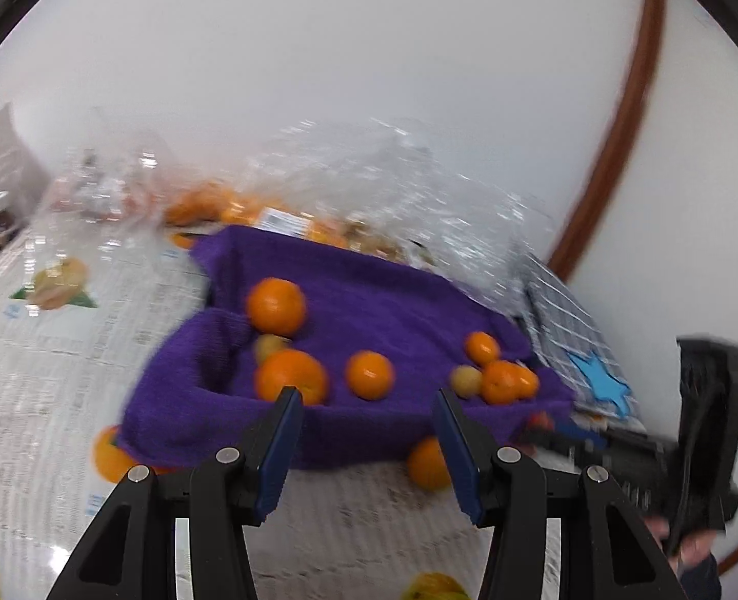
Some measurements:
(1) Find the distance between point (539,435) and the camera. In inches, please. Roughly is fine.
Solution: Depth: 7 in.
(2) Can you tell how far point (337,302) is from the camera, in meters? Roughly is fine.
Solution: It's roughly 0.30 m from the lens.
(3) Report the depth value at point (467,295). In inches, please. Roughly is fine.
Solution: It's 15 in away.
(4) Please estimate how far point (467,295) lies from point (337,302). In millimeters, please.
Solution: I'd say 169 mm.
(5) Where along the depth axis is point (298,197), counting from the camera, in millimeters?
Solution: Somewhere near 385 mm.
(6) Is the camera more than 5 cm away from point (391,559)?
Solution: Yep
